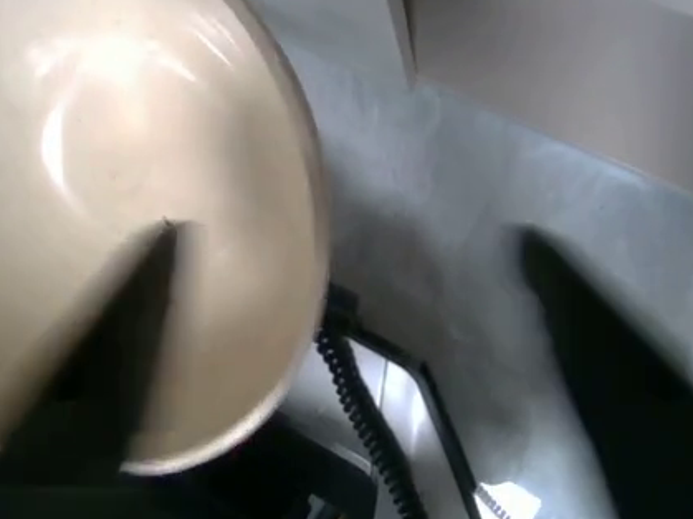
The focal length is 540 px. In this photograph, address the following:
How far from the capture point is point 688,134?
483 mm

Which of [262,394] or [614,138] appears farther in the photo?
[614,138]

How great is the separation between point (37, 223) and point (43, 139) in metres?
0.03

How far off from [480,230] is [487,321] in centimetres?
11.0

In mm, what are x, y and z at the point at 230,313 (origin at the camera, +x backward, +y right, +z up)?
(-154, -33, -15)

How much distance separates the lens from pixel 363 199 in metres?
0.69

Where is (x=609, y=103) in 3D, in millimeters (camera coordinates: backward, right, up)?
(-495, 235, 140)

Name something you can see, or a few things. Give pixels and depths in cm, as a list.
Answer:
- bowl (33,171): 15.6 cm

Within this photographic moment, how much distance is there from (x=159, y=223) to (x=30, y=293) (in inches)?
1.75

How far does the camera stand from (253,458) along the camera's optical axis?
496 millimetres

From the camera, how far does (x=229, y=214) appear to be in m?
0.15

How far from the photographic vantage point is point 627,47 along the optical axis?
1.589 feet

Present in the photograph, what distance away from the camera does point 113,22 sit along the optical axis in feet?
0.44

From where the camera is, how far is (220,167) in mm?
149

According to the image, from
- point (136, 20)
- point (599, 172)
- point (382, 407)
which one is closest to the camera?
point (136, 20)

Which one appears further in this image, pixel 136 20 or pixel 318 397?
pixel 318 397

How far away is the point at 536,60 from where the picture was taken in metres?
0.50
